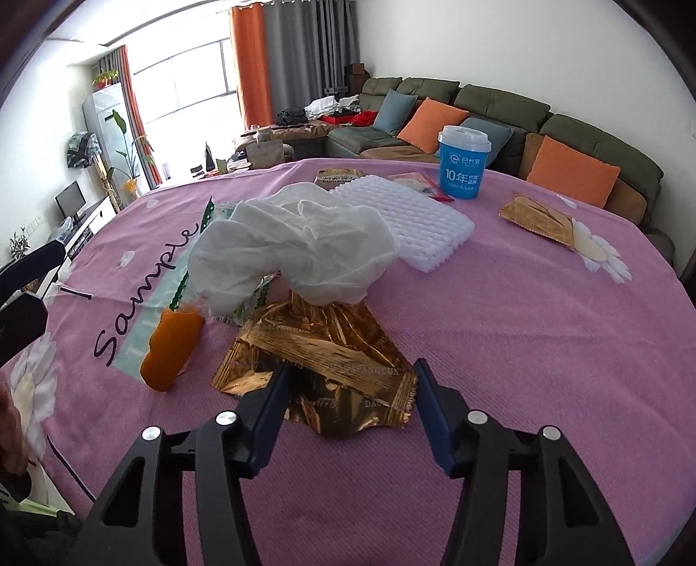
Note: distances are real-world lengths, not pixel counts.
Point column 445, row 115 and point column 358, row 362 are sixty-eight inches apart.
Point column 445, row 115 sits fifty inches from the camera.
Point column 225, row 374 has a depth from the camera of five inches.
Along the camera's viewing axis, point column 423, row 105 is fifty-five inches out.
